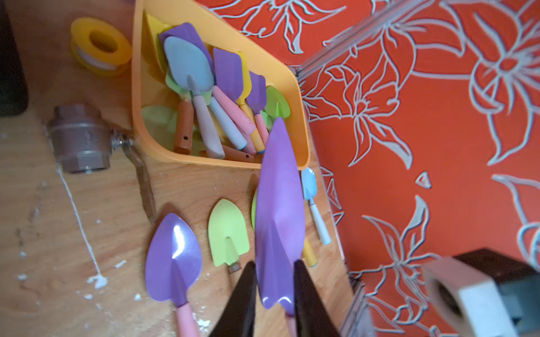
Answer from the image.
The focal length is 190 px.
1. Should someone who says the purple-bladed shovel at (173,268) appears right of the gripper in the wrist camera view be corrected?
Yes
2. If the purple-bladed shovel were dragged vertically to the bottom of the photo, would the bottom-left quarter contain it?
Yes
